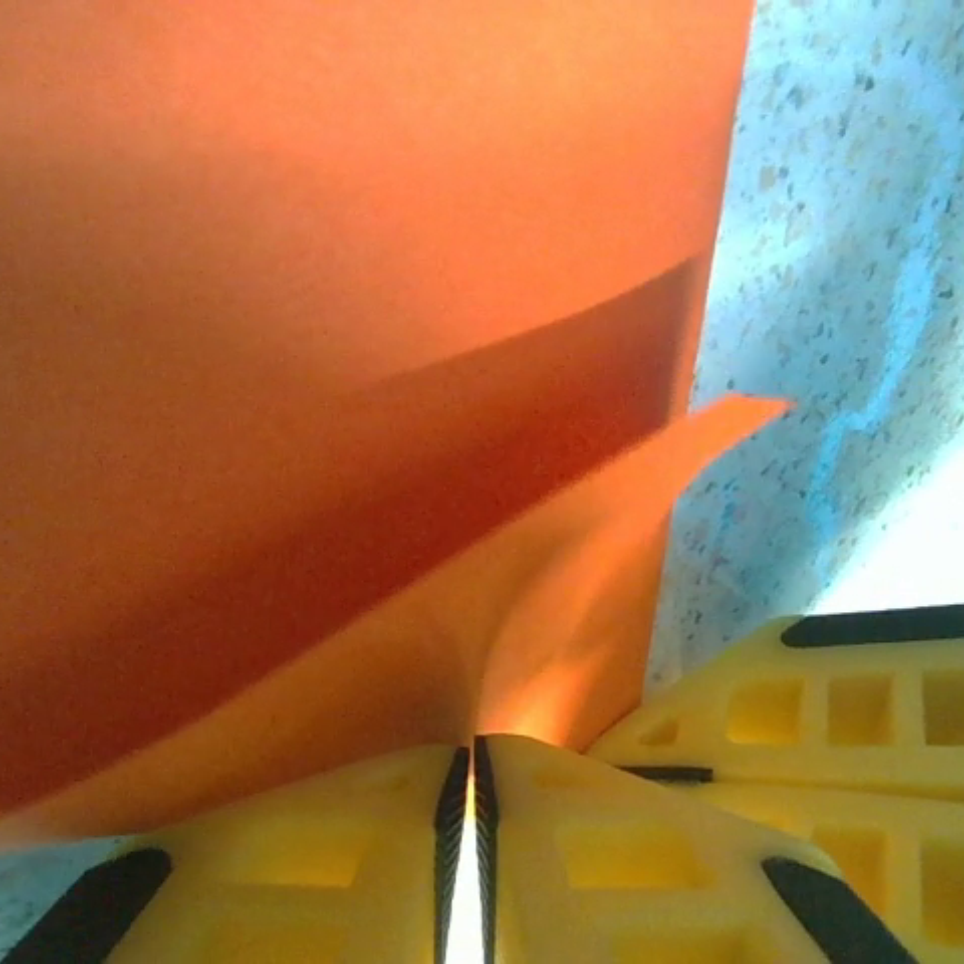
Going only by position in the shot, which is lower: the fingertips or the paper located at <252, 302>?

the fingertips

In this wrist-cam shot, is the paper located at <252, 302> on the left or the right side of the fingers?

left

